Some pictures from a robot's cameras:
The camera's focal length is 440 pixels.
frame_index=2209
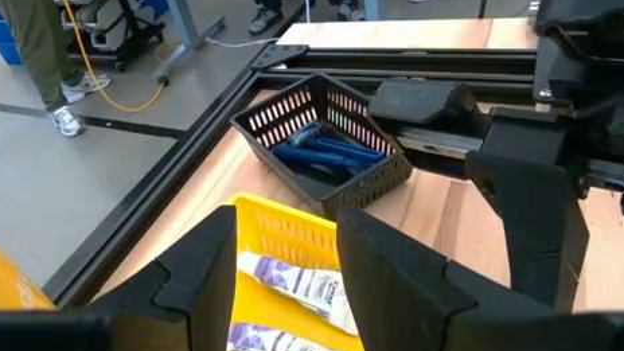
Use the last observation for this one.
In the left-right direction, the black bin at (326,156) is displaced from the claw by 6.0 centimetres right.
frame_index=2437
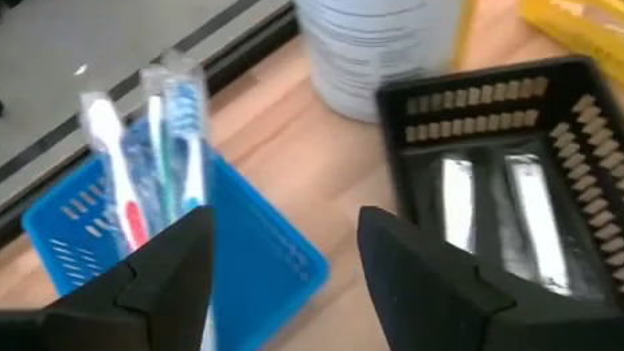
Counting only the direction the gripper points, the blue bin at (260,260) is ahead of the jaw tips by 12.7 centimetres.
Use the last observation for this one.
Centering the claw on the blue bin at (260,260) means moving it 0.4 centimetres left and 9.4 centimetres down.
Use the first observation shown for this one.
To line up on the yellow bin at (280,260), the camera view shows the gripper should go down.
